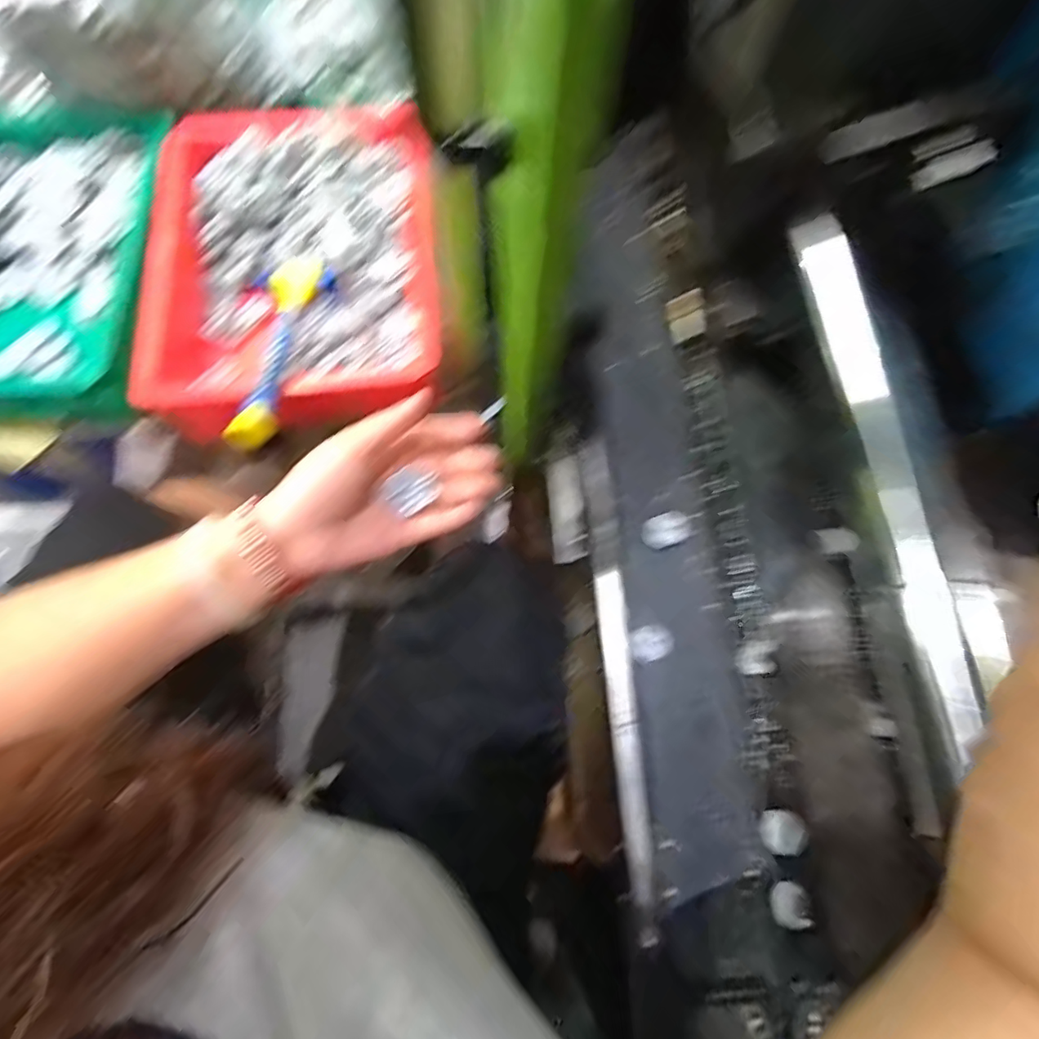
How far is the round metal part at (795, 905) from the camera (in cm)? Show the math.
Edge pixels: (792, 880), (792, 931)
Physical span ~ 3.9 cm
Span in the image = 931 - 880 = 51 px
Focal length ~ 530 px
Depth = focal length * physical span / span in the image = 530 * 3.9 / 51 = 40.5 cm
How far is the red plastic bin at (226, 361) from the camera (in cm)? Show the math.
Edge pixels: (283, 109), (285, 428)
Physical span ~ 33.5 cm
Span in the image = sqrt((285 - 283)**2 + (428 - 109)**2) = 319 px
Depth = focal length * physical span / span in the image = 530 * 33.5 / 319 = 55.7 cm
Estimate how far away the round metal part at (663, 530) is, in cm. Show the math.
Edge pixels: (641, 530), (693, 530)
Physical span ~ 4.9 cm
Span in the image = 693 - 641 = 52 px
Depth = focal length * physical span / span in the image = 530 * 4.9 / 52 = 49.9 cm
